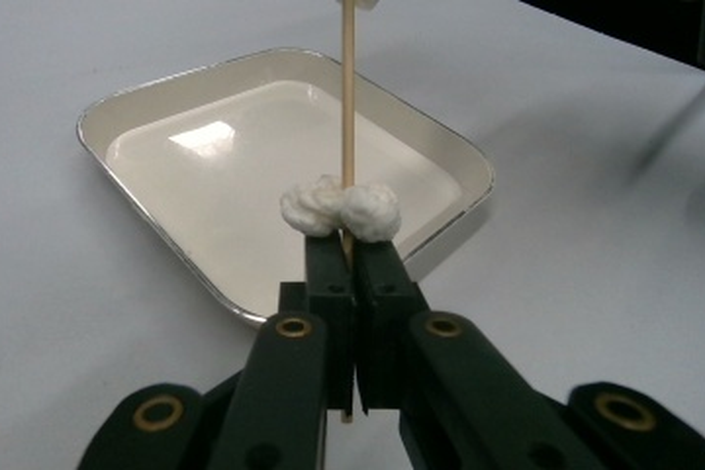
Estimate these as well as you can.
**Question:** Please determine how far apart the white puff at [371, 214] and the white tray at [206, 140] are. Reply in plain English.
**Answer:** Roughly 15.4 cm in a straight line.

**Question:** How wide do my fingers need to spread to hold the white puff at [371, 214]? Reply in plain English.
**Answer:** About 1.1 cm, judging by the image.

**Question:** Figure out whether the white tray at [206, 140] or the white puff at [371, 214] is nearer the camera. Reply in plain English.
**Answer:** The white puff is the nearer one.

